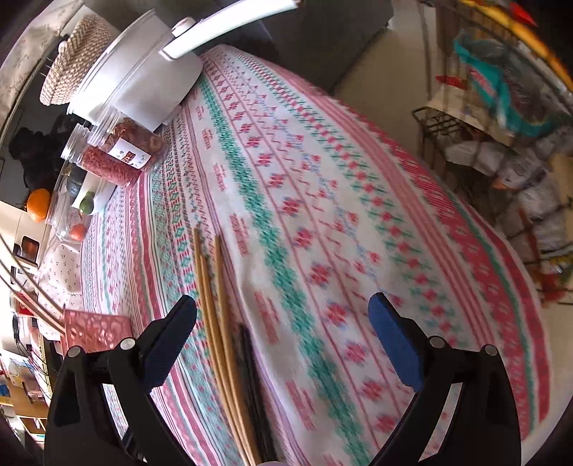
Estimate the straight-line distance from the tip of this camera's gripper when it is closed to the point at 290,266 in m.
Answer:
0.030

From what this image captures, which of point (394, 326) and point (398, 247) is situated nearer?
point (394, 326)

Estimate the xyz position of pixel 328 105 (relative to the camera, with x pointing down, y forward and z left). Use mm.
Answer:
(-122, 177, -42)

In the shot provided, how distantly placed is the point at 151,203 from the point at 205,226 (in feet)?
0.417

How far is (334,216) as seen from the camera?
149 millimetres

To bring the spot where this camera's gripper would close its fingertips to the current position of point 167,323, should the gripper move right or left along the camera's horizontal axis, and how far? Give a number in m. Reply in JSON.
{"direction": "left", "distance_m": 0.050}

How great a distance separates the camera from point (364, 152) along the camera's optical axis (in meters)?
0.148

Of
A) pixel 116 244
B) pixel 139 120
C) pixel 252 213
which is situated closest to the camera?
pixel 252 213

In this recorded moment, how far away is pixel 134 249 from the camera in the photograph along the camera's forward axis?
260 mm

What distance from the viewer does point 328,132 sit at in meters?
0.169

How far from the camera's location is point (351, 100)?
1.718 ft

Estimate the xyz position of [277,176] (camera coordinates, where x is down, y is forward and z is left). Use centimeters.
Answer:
(-5.1, 18.1, 0.5)

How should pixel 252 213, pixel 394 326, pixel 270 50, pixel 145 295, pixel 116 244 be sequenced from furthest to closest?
pixel 270 50 > pixel 116 244 > pixel 145 295 > pixel 252 213 > pixel 394 326

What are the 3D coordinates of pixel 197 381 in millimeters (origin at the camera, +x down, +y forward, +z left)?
(136, 164, 80)

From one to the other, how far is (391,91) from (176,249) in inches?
26.43

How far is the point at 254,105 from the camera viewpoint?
0.729 feet

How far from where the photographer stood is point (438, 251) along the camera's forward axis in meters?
0.110

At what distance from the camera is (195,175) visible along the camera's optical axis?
234 millimetres

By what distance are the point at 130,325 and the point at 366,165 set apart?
326 mm

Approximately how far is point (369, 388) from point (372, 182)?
5.35 inches

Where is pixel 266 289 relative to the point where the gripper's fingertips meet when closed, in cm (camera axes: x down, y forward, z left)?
(0.2, 2.9, 1.3)

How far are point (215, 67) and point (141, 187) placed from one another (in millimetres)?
252

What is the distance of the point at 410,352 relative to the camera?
0.211 feet

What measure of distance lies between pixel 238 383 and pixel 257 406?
2.4 cm

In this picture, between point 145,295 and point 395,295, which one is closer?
point 395,295

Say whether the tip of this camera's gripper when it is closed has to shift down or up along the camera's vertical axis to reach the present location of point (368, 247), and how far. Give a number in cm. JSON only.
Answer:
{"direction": "up", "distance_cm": 3.0}

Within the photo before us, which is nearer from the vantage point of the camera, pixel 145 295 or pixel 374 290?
pixel 374 290
